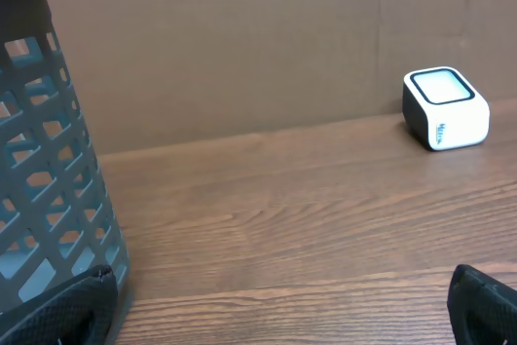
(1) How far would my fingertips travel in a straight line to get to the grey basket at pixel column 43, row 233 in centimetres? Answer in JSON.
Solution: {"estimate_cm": 16.7}
